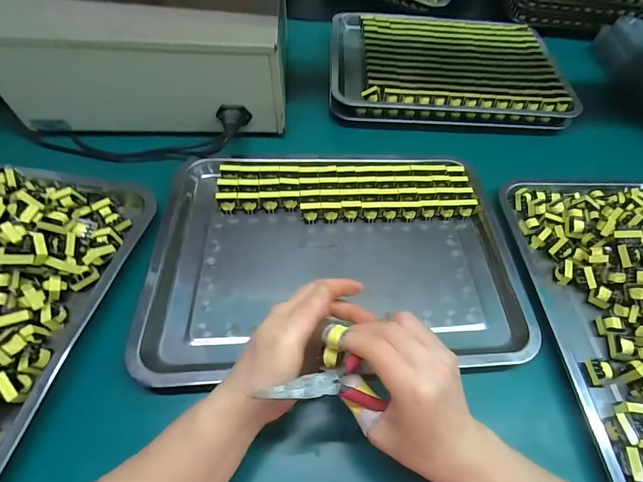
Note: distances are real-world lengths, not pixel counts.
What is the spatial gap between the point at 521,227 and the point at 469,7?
0.73 meters

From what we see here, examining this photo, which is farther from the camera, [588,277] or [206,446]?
[588,277]

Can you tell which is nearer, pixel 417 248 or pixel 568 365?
pixel 568 365

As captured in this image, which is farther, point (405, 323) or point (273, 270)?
point (273, 270)

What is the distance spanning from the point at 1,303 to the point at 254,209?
249 mm

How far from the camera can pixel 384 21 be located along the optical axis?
2.129 feet

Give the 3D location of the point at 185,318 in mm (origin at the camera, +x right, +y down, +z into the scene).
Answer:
(-133, 77, 372)

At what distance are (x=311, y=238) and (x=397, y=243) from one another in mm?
105

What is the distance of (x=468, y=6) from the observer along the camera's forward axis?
876 millimetres

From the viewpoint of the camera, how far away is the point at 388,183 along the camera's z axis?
465mm

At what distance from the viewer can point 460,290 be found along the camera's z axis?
0.39m

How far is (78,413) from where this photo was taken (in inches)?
13.04

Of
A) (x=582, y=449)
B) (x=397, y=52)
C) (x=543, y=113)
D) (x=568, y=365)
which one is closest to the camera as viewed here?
(x=582, y=449)

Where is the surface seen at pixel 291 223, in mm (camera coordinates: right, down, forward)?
(-35, -22, 455)

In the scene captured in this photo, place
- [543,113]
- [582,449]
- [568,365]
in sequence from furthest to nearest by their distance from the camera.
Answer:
[543,113] > [568,365] > [582,449]

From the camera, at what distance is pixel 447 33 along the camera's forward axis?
0.63 metres

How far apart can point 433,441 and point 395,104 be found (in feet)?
1.53

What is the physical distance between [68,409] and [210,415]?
0.17 metres

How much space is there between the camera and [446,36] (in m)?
0.62

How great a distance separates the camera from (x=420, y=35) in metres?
0.62

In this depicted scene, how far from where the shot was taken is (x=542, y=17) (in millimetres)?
736

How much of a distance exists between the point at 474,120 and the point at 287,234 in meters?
0.36

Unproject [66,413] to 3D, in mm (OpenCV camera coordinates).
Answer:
(-215, 147, 328)
